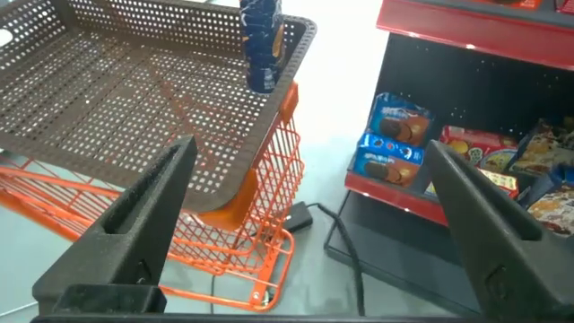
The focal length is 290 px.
<question>Kindly provide the distance between the surface at (256, 158) and the surface at (141, 140).</question>
<answer>About 7.8 inches</answer>
<question>Order the surface at (527, 56) and the surface at (200, 196) by distance to the camera: which is closest?</question>
<answer>The surface at (200, 196)</answer>
<question>Tell me which of the surface at (152, 131) and the surface at (500, 109) is more distant from the lens.</question>
<answer>The surface at (500, 109)</answer>
<question>Of the surface at (256, 158) and the surface at (557, 144), which sits deeper in the scene?</question>
<answer>The surface at (557, 144)</answer>
